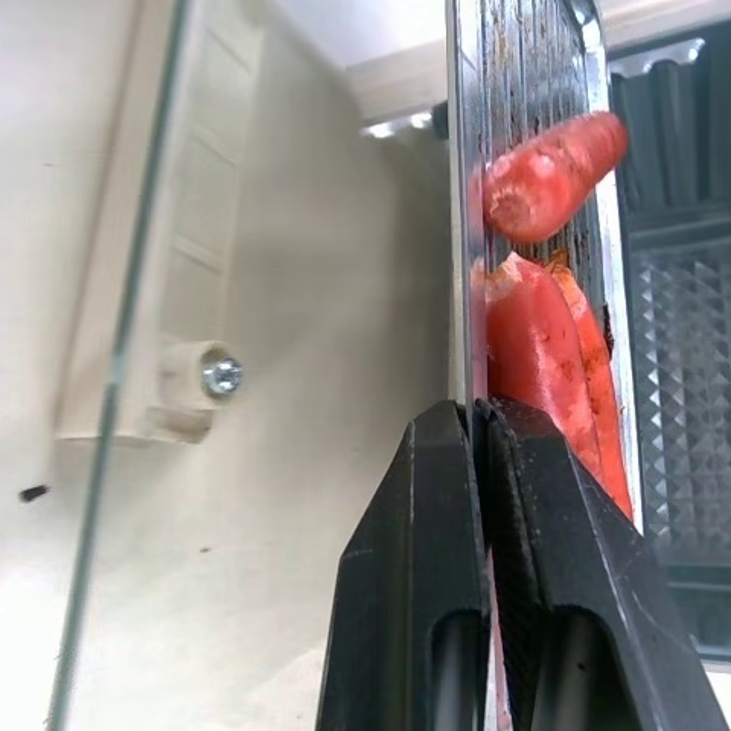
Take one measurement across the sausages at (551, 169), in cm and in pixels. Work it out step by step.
Actual size ~ 2.0 cm
Endpoints: (528, 138), (580, 208)
Apparent size = sqrt((580 - 528)**2 + (208 - 138)**2) = 87 px
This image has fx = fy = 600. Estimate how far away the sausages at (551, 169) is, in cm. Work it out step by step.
Distance = focal length * actual size / apparent size = 600 * 2.0 / 87 = 13.8 cm
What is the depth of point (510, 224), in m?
0.13
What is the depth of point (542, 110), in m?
0.17
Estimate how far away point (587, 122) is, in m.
0.15
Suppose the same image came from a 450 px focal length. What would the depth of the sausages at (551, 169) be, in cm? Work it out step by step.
Distance = focal length * actual size / apparent size = 450 * 2.0 / 87 = 10.3 cm
